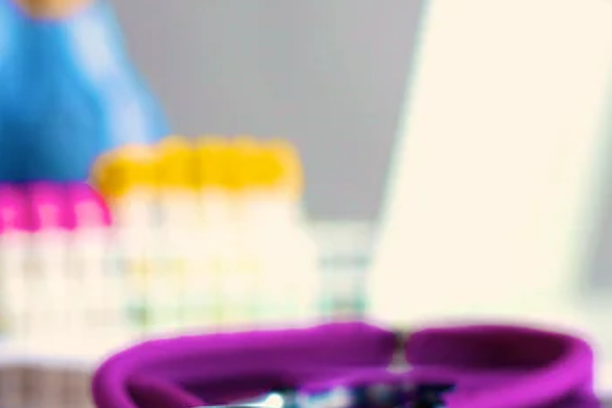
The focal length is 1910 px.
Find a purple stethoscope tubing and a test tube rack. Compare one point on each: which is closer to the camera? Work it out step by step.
Purple stethoscope tubing: pixel (333, 364), depth ≈ 62.1 cm
Test tube rack: pixel (161, 248), depth ≈ 85.5 cm
Comparison: 62.1 < 85.5
Answer: purple stethoscope tubing
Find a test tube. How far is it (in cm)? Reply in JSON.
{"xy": [131, 223], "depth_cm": 87.0}
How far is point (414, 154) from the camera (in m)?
0.95
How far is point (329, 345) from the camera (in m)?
0.62
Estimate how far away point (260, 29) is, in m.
1.15
